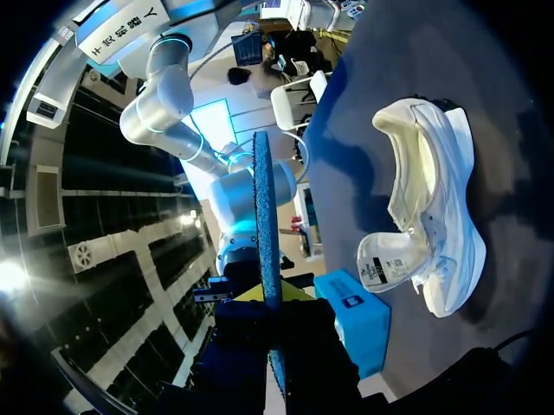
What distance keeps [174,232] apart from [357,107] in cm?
625.5

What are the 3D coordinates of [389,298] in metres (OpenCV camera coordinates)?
(0.292, 0.224, 0.366)

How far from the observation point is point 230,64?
192.0 cm

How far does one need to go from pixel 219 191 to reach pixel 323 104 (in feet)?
1.494

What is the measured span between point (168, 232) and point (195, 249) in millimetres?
1400

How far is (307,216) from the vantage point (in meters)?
1.805

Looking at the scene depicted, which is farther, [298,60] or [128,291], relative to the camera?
[128,291]

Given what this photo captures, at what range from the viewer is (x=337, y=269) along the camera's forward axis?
799 millimetres

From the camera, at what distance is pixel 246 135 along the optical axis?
81.41 inches

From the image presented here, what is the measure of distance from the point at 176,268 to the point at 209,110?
5.141 m

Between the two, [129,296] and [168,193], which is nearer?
[129,296]

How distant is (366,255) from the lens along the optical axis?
0.177 m

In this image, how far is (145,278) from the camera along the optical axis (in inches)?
144.06

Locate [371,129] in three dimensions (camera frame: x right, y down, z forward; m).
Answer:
(0.204, -0.175, 0.321)

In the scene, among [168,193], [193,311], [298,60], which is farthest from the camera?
[168,193]

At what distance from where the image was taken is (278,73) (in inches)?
62.60

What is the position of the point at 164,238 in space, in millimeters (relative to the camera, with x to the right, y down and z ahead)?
(-3425, 822, 4902)

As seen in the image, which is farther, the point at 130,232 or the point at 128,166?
the point at 128,166

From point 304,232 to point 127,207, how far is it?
4626 millimetres

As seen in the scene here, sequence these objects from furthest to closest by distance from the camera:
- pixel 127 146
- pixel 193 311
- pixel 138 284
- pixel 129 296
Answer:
pixel 193 311
pixel 127 146
pixel 138 284
pixel 129 296

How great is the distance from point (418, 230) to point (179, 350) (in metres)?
5.943

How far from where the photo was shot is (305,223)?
180.9 cm

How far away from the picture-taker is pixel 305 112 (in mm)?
1885
